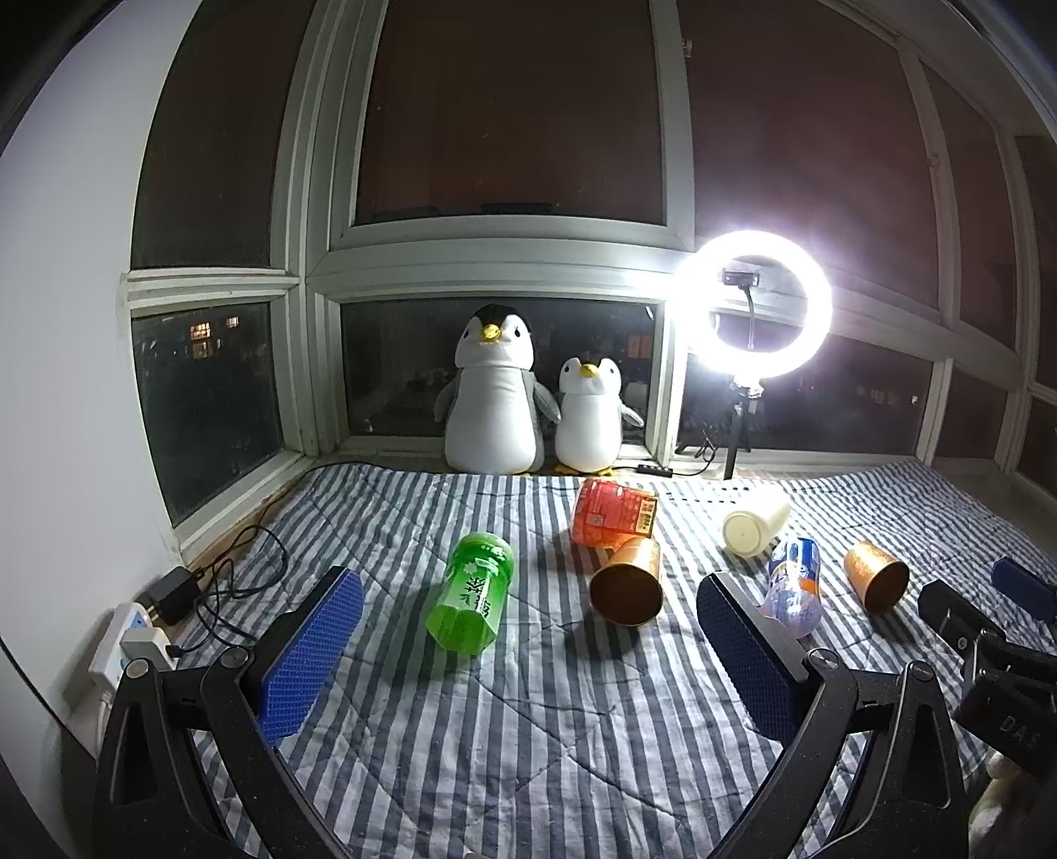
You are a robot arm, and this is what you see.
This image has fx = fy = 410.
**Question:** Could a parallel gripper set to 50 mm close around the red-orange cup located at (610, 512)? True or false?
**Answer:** false

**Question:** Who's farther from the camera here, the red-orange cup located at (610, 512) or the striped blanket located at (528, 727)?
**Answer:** the red-orange cup

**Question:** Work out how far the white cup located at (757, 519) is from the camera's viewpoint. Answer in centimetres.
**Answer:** 47.1 cm

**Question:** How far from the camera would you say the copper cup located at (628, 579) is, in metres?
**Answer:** 0.413 m

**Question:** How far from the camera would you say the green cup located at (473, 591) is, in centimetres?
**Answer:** 35.2 cm

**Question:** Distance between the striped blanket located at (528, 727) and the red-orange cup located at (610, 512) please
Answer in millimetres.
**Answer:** 278 mm

